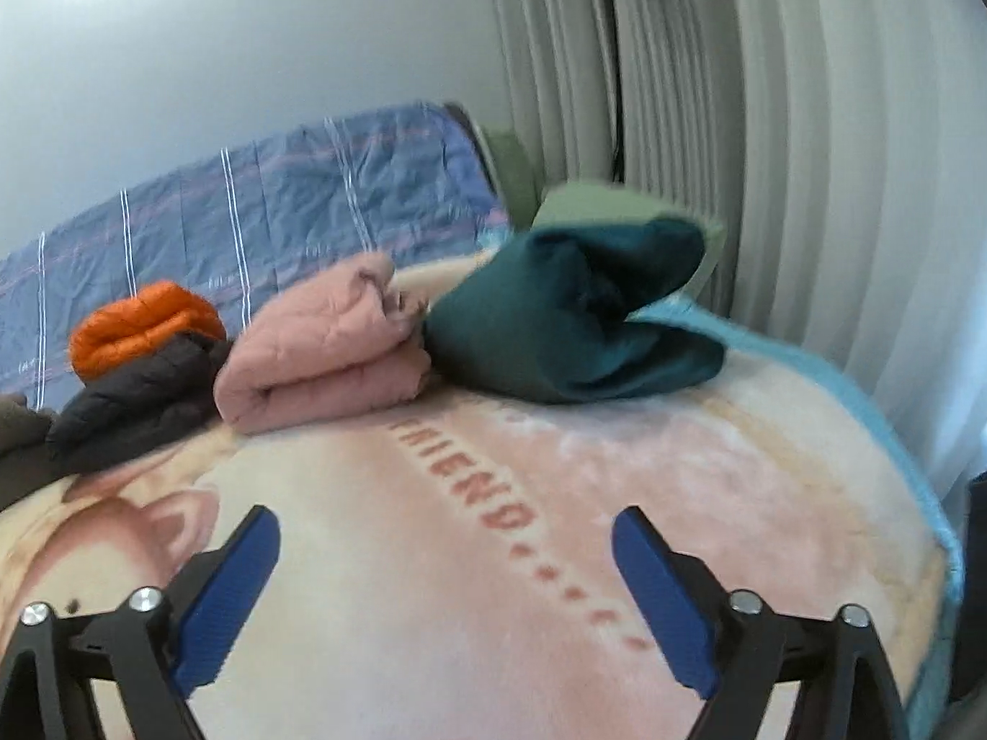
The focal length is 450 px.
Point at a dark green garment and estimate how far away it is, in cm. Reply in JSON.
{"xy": [537, 326], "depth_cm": 33.8}
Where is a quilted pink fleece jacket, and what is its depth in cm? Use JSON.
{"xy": [333, 346], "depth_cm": 40.4}
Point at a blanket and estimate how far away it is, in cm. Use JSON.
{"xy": [445, 678], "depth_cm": 19.5}
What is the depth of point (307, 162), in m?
1.017
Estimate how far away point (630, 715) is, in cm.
15.6
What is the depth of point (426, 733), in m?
0.170
